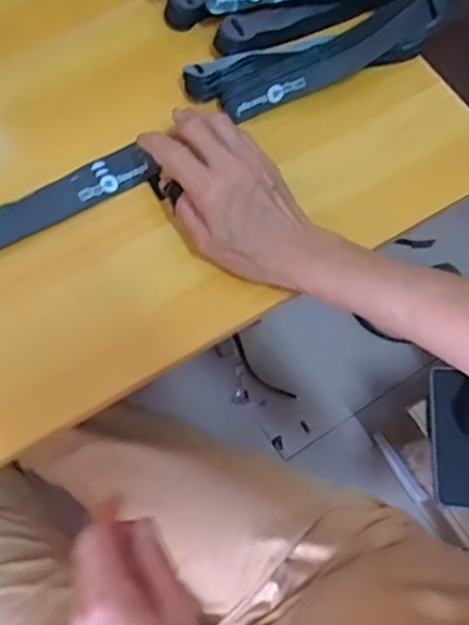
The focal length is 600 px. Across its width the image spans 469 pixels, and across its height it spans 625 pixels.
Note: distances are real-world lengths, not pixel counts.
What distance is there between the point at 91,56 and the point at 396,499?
0.720 m

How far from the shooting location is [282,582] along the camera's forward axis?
44.4cm

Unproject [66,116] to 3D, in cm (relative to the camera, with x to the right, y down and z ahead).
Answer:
(-20.9, -24.3, 73.8)

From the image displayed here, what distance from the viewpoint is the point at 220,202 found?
0.388 metres

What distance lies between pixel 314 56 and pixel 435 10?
107mm

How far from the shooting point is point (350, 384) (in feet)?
3.039

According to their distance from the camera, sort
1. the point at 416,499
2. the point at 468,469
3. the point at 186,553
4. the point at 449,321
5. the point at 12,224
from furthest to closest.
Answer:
the point at 416,499 → the point at 468,469 → the point at 186,553 → the point at 12,224 → the point at 449,321

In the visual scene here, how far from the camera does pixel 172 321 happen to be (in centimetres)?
44.2

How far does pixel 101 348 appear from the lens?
1.413 feet

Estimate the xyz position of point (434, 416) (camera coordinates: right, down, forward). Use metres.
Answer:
(0.233, 0.122, 0.717)

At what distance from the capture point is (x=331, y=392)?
3.028ft

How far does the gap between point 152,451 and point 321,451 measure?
0.445 meters

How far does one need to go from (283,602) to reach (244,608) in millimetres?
37

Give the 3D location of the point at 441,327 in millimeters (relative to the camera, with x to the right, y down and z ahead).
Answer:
(124, 10, 371)

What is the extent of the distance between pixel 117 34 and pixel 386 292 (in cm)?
50.9

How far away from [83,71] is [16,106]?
0.305 ft

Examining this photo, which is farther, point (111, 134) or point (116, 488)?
point (111, 134)

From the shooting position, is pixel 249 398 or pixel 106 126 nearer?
pixel 106 126

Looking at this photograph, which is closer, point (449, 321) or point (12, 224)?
point (449, 321)

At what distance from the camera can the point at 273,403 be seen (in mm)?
913

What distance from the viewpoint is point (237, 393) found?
0.910 m

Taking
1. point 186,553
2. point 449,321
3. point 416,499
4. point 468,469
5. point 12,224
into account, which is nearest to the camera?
point 449,321

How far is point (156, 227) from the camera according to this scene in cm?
44.4
